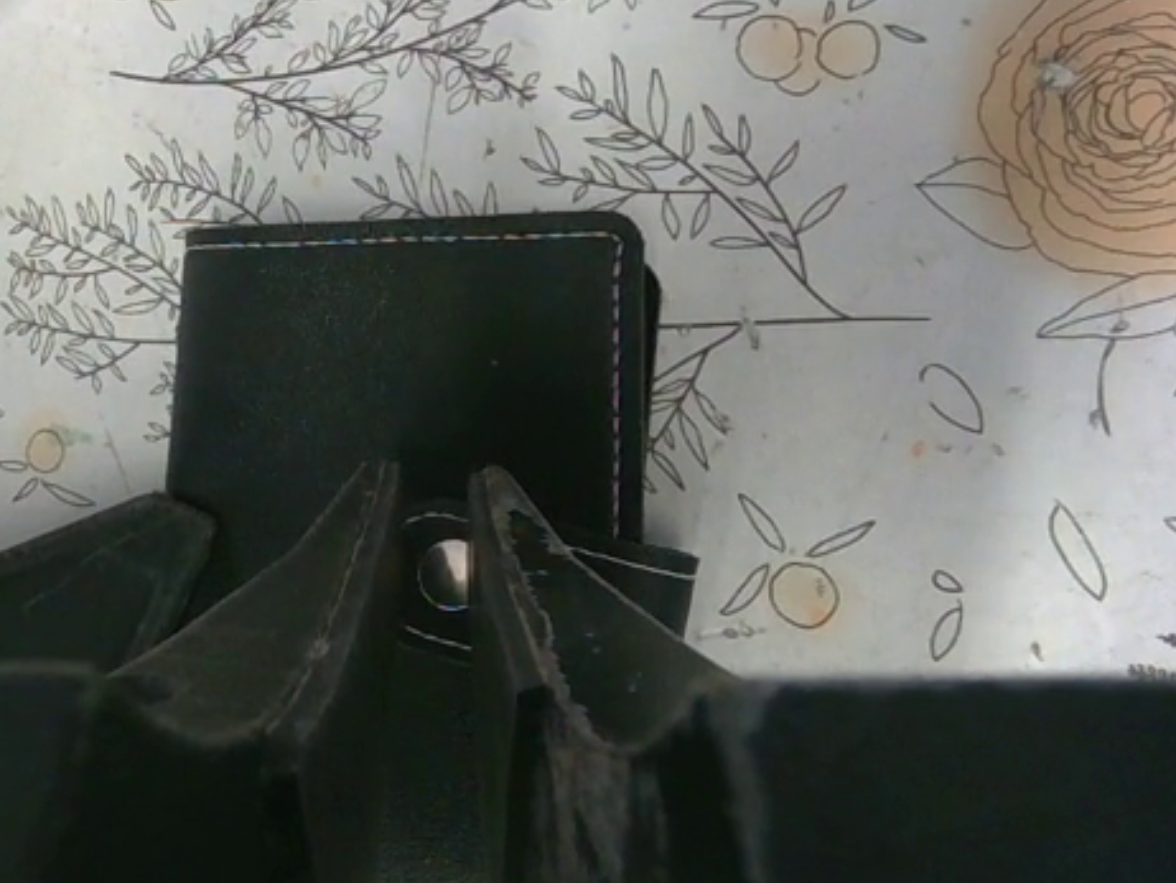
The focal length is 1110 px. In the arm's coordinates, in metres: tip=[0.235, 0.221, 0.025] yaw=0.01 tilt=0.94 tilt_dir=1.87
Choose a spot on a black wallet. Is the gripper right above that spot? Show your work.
Black wallet: pixel (431, 344)
Spot straight below the gripper: (444, 490)
Error right in the picture ≈ -0.004 m
Error up in the picture ≈ 0.020 m
Picture right, in the arm's axes = (cos(yaw), sin(yaw)) = (cos(0.01), sin(0.01)) = (1.000, 0.010)
Picture up, in the arm's axes = (-sin(yaw), cos(yaw)) = (-0.010, 1.000)
Move = error right × picture right + error up × picture up = -0.004 × (1.000, 0.010) + 0.020 × (-0.010, 1.000) = (-0.004, 0.020) m
Target = tip + move = (0.235, 0.221) + (-0.004, 0.020) = (0.231, 0.241) m
Distance to move = √((-0.004)² + 0.020²) = 0.02040 m
Lined up (within 0.02 m)? 0.02040 ≥ 0.02, so no
